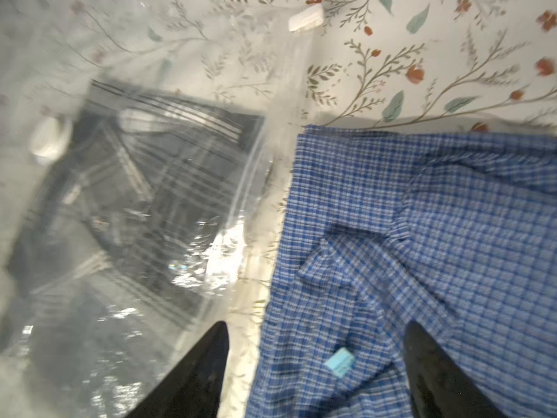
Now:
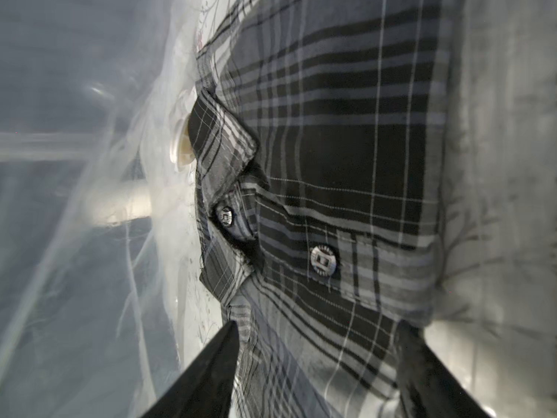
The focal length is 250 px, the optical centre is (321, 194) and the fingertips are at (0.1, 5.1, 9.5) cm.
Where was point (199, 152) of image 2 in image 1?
[83, 166]
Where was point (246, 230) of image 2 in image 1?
[118, 239]
